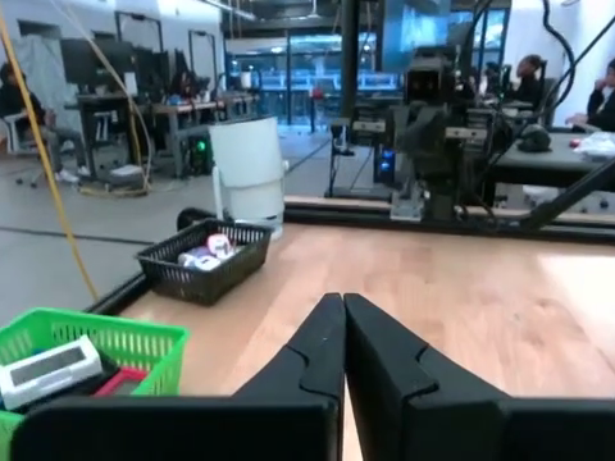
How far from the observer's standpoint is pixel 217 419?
0.115ft

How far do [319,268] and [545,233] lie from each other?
376 mm

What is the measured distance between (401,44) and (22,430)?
1.208 m

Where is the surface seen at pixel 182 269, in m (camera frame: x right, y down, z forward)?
(-0.137, 0.043, 0.452)

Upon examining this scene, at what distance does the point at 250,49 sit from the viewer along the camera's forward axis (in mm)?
4681

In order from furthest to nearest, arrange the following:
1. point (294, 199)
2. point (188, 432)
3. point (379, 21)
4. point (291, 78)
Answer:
point (291, 78) > point (379, 21) > point (294, 199) > point (188, 432)

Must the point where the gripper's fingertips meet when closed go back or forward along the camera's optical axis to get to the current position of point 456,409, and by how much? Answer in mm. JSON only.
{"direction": "back", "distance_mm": 65}

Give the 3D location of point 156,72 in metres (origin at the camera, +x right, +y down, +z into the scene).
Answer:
(-1.587, -1.666, 4.339)

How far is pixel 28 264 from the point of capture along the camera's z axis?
2.471 metres

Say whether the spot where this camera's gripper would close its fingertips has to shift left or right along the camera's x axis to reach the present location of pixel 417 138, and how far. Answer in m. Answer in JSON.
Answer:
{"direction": "right", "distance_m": 0.127}

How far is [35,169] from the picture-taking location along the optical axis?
15.351ft

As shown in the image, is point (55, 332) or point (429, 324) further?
point (429, 324)

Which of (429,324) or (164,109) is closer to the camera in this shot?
(429,324)

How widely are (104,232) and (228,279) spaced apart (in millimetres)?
2824

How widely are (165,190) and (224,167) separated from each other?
143.84 inches

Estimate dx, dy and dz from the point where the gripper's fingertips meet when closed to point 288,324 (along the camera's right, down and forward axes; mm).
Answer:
(-28, 79, 326)

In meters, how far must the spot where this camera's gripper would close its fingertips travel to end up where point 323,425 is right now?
0.075

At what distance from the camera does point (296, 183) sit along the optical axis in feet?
11.928

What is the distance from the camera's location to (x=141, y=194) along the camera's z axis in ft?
12.879

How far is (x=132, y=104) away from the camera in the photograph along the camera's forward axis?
403.7 centimetres

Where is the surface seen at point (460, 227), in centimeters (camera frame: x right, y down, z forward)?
(25.1, -0.5, 68.5)

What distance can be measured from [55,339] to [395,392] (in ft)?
1.216

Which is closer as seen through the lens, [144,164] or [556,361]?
[556,361]

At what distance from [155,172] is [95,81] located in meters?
1.045

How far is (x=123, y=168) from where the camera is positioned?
418.4cm

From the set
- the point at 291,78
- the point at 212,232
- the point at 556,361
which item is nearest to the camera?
the point at 556,361

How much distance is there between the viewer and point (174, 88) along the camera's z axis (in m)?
4.497
